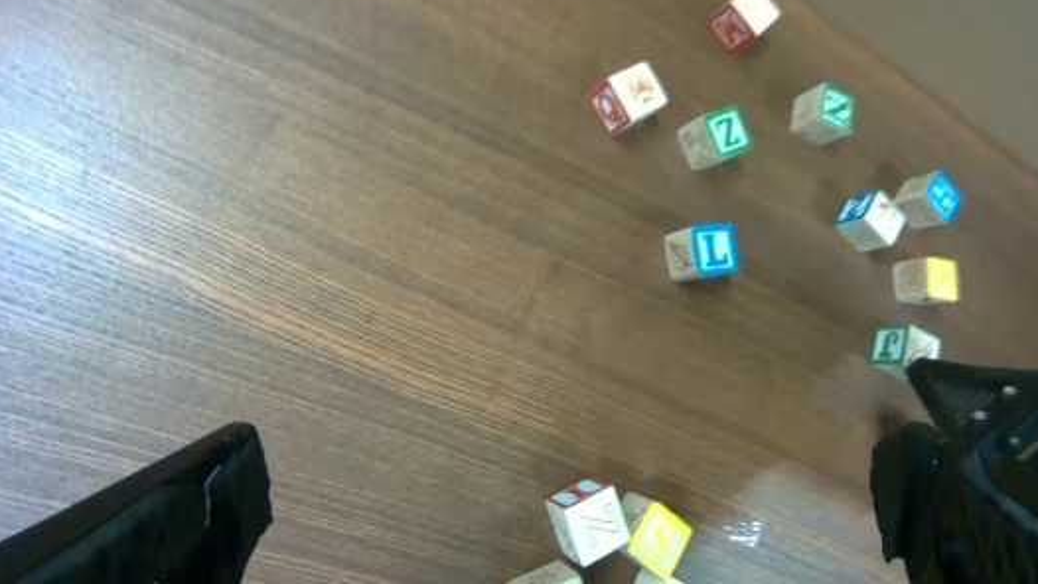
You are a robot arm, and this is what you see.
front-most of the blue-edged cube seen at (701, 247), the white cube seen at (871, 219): blue-edged cube
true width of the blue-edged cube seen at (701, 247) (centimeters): 4.2
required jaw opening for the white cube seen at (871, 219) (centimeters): 4.2
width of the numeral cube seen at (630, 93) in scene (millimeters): 42
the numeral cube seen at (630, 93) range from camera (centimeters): 38.5
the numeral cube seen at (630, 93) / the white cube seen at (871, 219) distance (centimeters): 19.7
